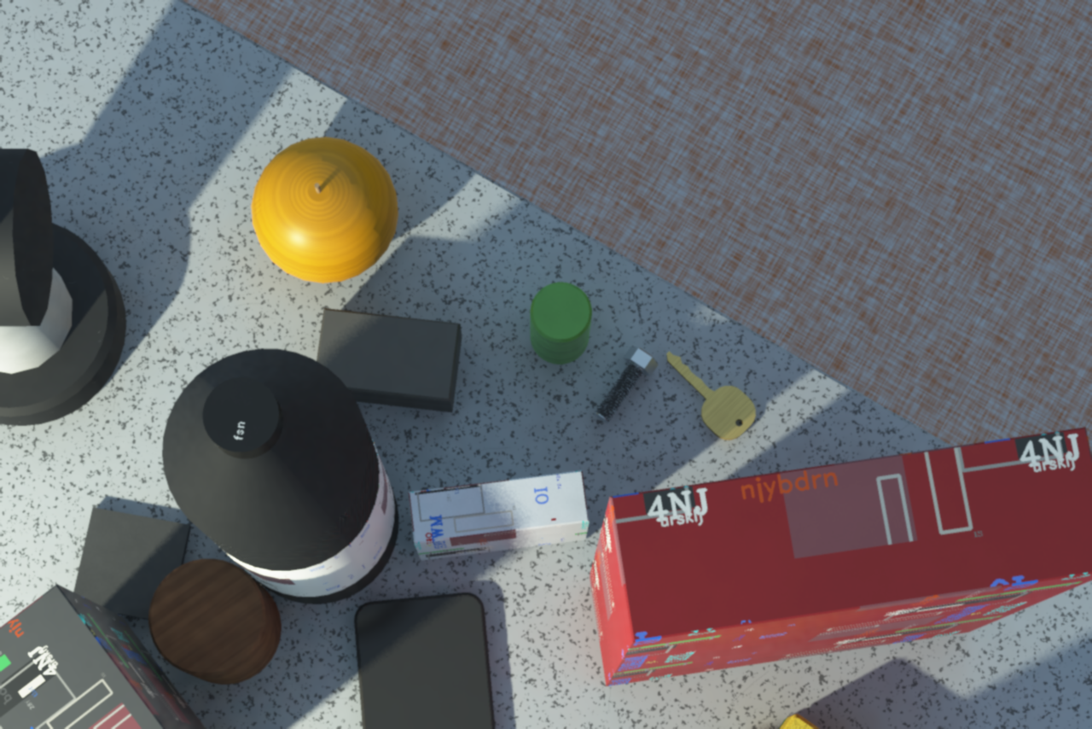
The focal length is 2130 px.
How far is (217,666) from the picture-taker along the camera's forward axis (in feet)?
3.460

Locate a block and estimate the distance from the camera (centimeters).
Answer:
[392, 358], 112.8 centimeters

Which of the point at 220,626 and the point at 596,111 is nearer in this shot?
the point at 220,626

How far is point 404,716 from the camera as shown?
1114 mm

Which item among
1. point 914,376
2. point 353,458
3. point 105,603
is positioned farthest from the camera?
point 914,376

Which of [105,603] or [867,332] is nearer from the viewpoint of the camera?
[105,603]

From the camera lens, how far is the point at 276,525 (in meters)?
0.894

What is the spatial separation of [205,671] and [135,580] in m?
0.098

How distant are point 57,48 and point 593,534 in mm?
406

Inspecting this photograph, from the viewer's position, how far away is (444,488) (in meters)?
1.074

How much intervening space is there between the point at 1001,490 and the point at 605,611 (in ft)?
0.777

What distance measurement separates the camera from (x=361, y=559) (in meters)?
1.047

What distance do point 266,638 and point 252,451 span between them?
26.3 centimetres

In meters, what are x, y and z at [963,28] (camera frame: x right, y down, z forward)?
(0.398, -0.320, 2.036)

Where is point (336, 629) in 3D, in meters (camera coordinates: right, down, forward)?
(-0.111, 0.140, 1.131)

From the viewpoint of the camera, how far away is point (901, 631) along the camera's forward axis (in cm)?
103.5

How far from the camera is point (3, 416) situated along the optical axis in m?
1.122

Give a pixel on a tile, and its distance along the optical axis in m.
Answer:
[128, 560], 1.132 m

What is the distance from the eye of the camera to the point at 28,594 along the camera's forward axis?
3.720ft
